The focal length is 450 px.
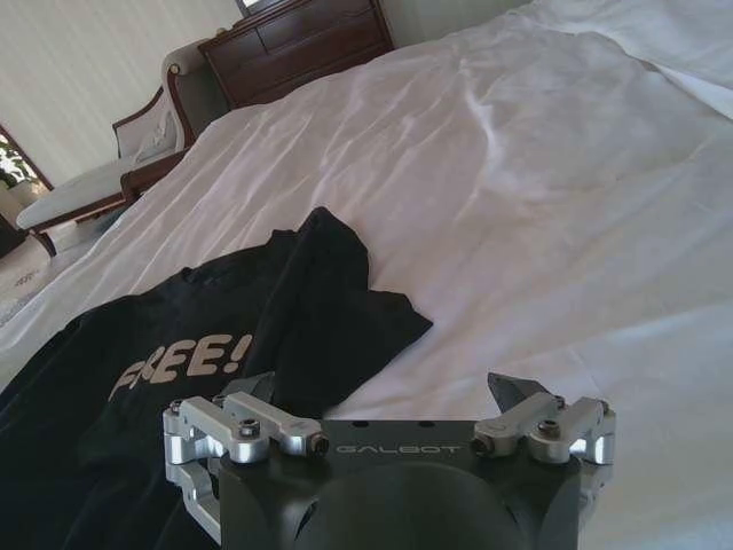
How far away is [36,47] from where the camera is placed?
3.19 meters

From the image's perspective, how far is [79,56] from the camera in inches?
126.27

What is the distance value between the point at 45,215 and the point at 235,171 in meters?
3.04

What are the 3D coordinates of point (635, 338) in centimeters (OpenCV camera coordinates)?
(17.6, 3.8, 28.4)

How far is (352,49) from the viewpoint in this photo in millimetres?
2670

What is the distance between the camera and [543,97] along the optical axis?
647 mm

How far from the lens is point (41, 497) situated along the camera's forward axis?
357 mm

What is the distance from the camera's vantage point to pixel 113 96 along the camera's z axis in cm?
336.3

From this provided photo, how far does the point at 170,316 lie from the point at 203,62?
2.73 meters

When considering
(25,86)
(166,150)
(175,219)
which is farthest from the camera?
(25,86)

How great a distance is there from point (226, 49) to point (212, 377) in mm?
2824

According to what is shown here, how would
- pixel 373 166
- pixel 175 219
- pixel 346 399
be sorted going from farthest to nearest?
pixel 175 219
pixel 373 166
pixel 346 399

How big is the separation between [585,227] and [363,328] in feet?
0.71

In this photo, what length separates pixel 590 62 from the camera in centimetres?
68.1

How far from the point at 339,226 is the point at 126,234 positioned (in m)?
0.58

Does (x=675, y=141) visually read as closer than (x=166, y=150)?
Yes

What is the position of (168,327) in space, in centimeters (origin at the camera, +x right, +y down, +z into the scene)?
(-22.6, 5.6, 52.5)

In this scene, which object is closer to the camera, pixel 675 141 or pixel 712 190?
pixel 712 190

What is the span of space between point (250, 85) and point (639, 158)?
110.65 inches

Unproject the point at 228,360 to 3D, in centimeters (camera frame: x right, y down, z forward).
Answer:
(-12.7, 7.8, 42.9)

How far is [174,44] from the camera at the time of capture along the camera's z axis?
10.254 feet

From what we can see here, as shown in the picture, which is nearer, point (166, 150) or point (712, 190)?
point (712, 190)

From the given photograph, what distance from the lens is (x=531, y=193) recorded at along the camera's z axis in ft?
1.55
